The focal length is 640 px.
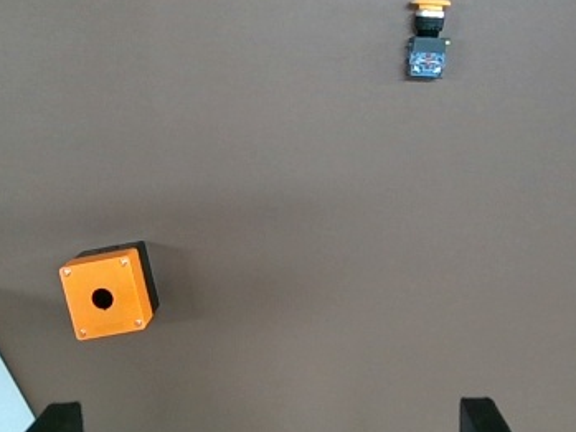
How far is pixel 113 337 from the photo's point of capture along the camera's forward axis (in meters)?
0.72

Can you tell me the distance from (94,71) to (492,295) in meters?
0.49

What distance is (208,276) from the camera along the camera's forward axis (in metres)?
0.70

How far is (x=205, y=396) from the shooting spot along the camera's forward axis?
737 mm

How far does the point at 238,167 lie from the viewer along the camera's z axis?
26.64 inches

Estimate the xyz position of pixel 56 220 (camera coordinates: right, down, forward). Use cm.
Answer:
(-24.8, 0.4, 69.7)

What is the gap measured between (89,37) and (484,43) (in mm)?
404

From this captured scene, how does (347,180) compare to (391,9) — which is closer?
(391,9)

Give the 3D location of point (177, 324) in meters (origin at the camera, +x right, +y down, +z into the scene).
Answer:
(-0.122, 0.118, 0.719)

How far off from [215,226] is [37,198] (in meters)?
0.19

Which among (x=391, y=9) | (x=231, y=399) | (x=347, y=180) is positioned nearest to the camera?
(x=391, y=9)

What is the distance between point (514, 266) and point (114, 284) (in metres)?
0.42

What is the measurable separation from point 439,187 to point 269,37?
23.7 cm

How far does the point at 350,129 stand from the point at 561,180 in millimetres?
232

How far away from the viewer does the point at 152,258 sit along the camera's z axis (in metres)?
0.70

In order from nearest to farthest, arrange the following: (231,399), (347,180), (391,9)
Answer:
(391,9), (347,180), (231,399)

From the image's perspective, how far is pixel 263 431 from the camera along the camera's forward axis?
2.443 ft

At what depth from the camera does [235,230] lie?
0.69m

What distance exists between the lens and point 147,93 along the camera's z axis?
0.66 metres

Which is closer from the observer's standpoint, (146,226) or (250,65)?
(250,65)

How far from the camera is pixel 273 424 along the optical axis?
2.435 feet

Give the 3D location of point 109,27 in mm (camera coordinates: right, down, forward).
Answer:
(-182, -194, 650)
